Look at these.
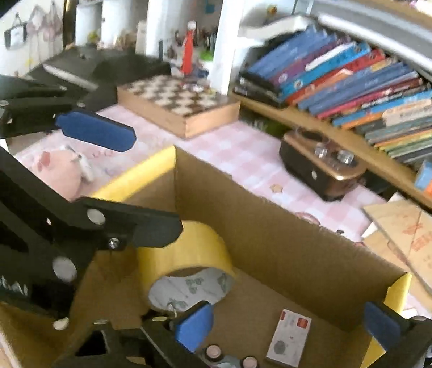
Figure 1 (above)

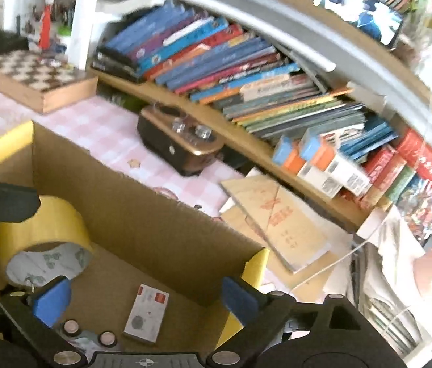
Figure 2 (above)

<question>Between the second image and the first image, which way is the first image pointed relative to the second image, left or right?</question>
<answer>Left</answer>
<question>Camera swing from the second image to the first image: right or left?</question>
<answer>Left</answer>
